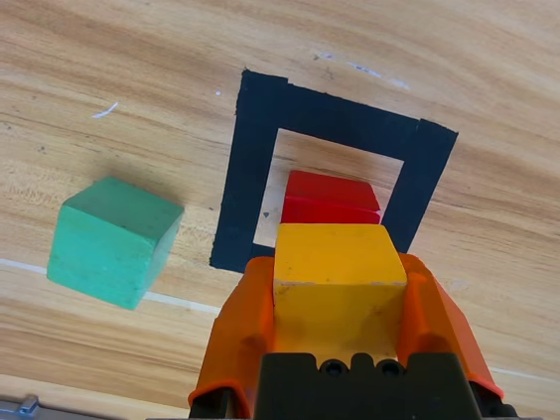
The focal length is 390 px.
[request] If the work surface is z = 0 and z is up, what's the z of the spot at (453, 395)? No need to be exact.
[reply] 0.13 m
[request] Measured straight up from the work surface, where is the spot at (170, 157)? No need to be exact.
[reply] 0.00 m
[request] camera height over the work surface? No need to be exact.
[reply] 0.19 m
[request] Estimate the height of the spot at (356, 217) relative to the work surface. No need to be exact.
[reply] 0.04 m
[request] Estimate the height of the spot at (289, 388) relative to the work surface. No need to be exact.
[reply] 0.13 m
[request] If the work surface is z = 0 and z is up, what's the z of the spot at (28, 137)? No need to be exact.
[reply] 0.00 m
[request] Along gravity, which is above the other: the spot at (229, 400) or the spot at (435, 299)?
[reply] The spot at (229, 400)
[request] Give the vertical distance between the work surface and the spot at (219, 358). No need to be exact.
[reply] 0.11 m
